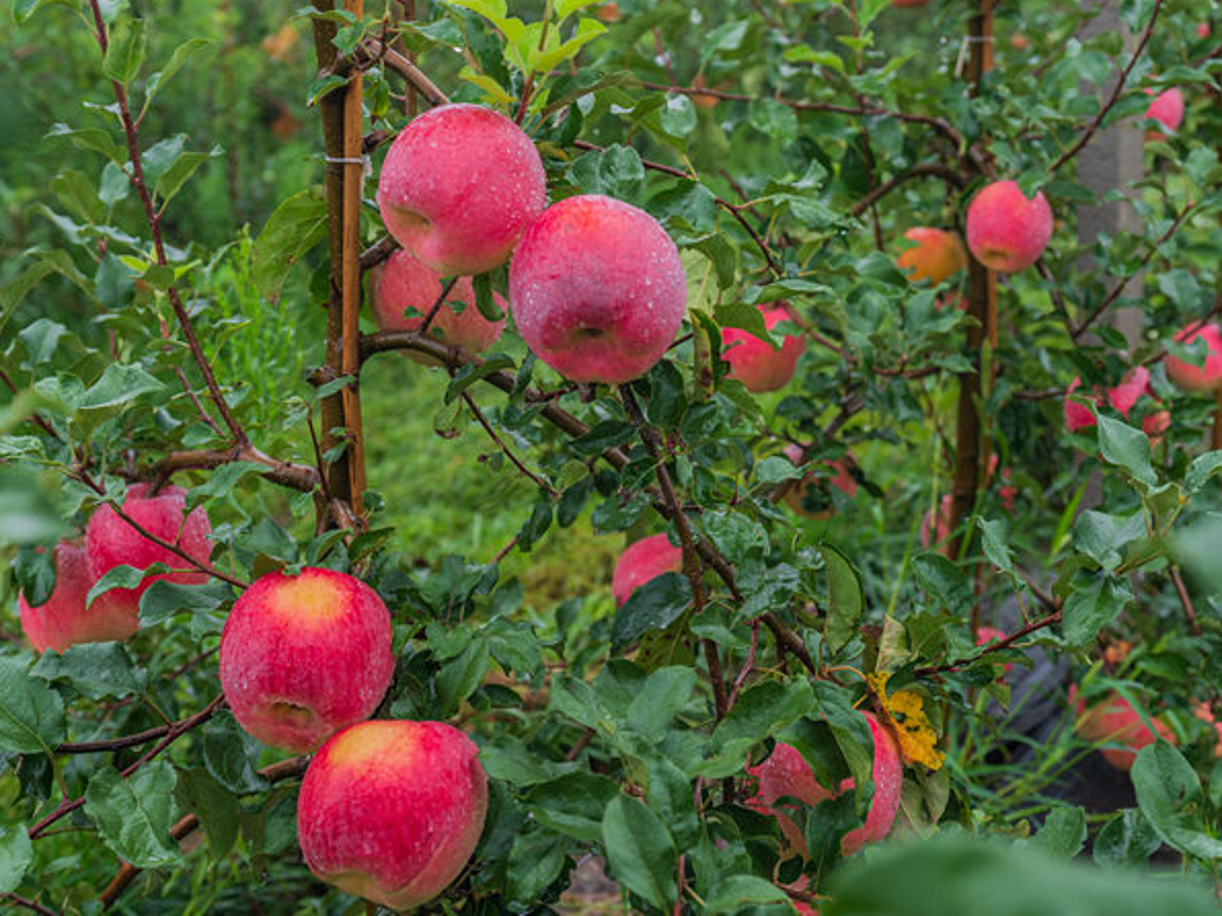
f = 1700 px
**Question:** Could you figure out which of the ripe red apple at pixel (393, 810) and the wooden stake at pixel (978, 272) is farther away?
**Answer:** The wooden stake

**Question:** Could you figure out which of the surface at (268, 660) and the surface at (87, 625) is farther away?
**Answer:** The surface at (87, 625)

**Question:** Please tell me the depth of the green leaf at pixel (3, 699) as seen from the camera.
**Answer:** 776 mm

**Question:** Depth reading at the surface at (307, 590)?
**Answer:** 741 mm

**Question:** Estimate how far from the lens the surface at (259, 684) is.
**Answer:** 731 mm

